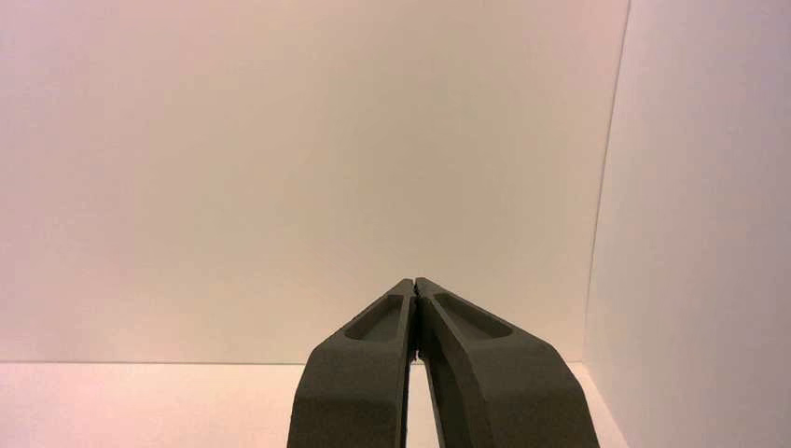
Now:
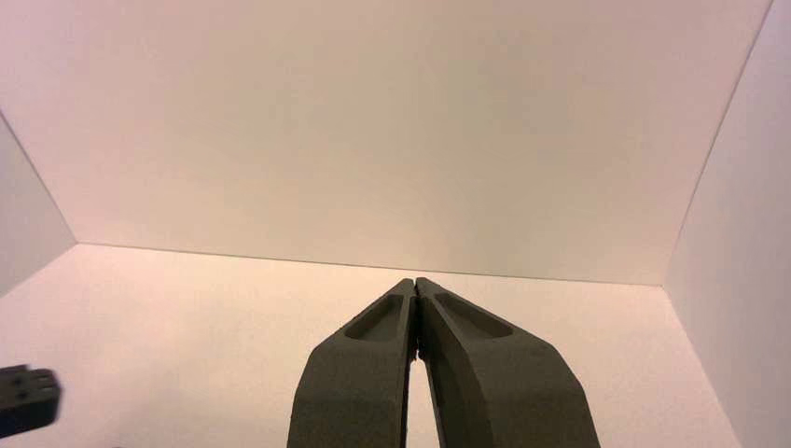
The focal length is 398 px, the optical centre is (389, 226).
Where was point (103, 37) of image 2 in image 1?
[40, 150]
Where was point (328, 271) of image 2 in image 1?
[264, 374]
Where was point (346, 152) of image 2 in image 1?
[281, 253]
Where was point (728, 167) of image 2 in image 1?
[613, 254]
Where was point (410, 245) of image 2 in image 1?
hidden
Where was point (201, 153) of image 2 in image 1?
[132, 257]
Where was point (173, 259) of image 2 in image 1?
[90, 373]
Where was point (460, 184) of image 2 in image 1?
[391, 279]
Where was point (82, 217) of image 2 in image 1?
out of view
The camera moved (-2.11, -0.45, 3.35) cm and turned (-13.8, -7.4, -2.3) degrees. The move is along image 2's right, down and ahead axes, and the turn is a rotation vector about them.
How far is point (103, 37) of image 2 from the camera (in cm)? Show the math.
Same point in image 1: (40, 150)
Lens distortion: small
Corrected for the turn = (40, 150) rotated by (13.8, 7.4, 2.3) degrees = (105, 44)
Parallax in y = 44 - 37 = 7 px, too small to triangulate
Depth by eye ≈ 56.1 cm
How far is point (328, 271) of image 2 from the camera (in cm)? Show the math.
Same point in image 1: (264, 374)
Lens distortion: small
Corrected for the turn = (264, 374) rotated by (13.8, 7.4, 2.3) degrees = (320, 266)
Parallax in x = 320 - 328 = -8 px, too small to triangulate
Depth by eye ≈ 70.6 cm
